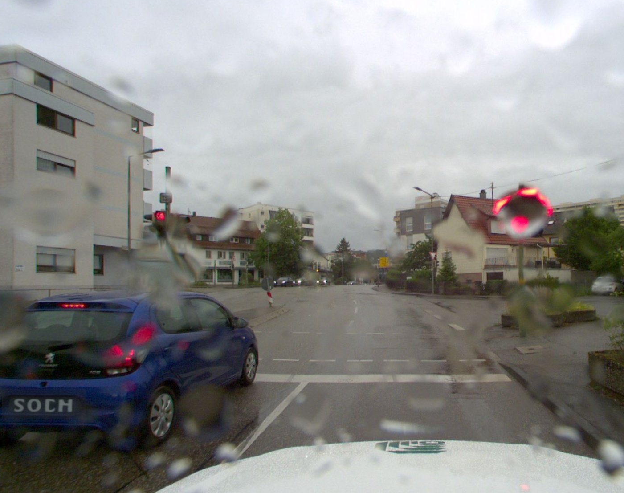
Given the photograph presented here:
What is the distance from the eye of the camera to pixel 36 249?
1183 inches

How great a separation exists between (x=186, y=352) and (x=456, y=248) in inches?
1466

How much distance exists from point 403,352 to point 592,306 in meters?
6.63

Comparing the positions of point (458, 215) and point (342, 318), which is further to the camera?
point (458, 215)

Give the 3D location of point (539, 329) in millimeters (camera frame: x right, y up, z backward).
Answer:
(5846, -2088, -10036)

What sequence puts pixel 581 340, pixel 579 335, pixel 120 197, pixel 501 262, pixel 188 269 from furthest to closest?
pixel 188 269
pixel 120 197
pixel 501 262
pixel 579 335
pixel 581 340

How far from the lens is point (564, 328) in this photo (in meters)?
9.72

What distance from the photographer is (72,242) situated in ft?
105

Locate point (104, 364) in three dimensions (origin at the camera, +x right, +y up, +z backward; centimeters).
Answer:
(-172, -102, -416)

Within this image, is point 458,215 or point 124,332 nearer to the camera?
point 124,332

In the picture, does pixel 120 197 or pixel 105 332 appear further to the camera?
pixel 120 197

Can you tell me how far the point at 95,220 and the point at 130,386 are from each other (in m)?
34.8

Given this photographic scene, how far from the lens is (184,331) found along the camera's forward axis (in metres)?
4.85

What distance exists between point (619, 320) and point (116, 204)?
125ft

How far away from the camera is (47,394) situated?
4.21 meters

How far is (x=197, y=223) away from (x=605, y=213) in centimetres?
6836

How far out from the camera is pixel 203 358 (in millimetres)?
5125

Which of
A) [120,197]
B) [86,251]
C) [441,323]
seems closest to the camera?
[441,323]

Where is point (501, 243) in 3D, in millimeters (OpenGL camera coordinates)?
(16832, 313, -35666)

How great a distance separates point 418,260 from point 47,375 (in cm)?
4377

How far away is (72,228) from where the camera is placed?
3216cm

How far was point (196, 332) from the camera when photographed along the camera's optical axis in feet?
16.8

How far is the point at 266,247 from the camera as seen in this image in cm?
7996
